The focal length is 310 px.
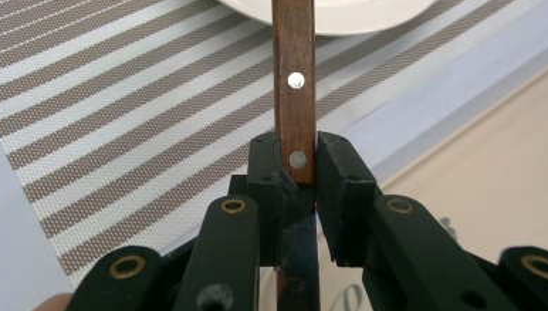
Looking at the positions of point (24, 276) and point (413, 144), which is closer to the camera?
point (24, 276)

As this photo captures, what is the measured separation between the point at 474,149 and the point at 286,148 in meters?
0.17

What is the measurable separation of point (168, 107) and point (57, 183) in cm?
7.7

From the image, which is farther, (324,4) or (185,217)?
(324,4)

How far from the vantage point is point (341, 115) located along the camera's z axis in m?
0.21

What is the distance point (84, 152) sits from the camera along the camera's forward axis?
0.18 m

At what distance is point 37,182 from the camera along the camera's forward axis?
17.0 cm

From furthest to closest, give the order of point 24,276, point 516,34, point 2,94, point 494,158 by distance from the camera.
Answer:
point 516,34
point 494,158
point 2,94
point 24,276

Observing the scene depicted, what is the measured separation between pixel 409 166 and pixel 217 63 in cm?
14.2

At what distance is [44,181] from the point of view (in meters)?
0.17

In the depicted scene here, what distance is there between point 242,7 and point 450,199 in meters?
0.17

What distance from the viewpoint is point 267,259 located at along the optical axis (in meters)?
0.08

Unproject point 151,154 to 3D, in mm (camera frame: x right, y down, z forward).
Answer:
(-74, -1, 183)

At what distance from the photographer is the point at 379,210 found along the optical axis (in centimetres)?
7.2

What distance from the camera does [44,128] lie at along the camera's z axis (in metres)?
0.18

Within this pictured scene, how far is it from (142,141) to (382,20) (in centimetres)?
16.8

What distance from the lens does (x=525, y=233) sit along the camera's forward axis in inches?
7.72

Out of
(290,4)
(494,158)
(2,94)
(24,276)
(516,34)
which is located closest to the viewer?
(290,4)

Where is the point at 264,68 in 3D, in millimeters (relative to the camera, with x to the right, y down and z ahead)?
(-7, -59, 211)

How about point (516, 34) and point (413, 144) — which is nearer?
point (413, 144)

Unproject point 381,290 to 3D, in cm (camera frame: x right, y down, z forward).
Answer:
(2.4, 3.1, 7.1)

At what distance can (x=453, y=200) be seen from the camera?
196 millimetres

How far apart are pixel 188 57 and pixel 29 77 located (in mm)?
99
